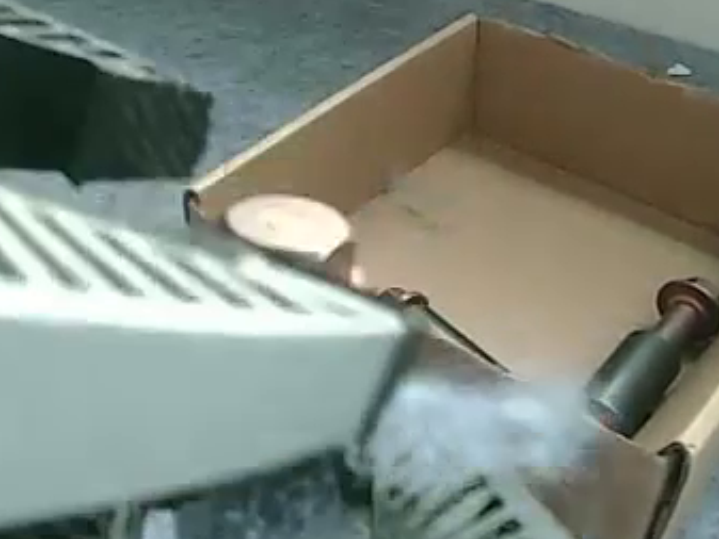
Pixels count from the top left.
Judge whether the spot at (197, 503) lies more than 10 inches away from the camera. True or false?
False.

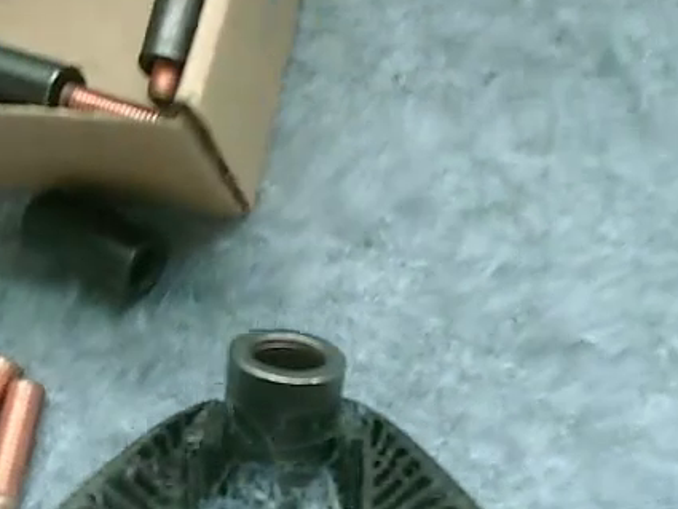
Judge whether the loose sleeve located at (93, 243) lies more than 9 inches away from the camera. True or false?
False.

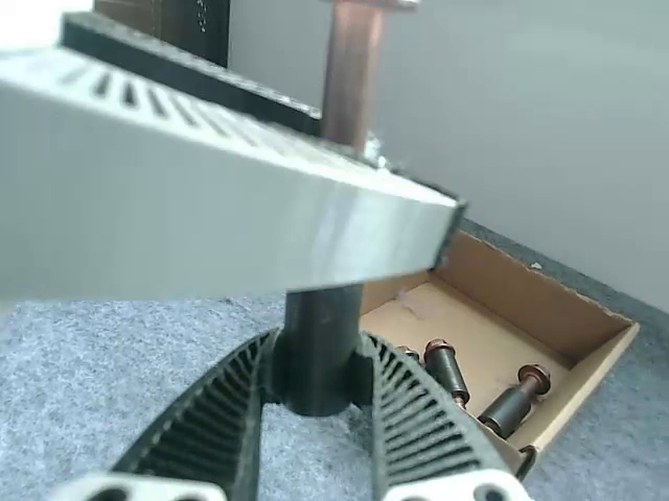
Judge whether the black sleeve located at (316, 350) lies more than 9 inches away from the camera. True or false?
False.

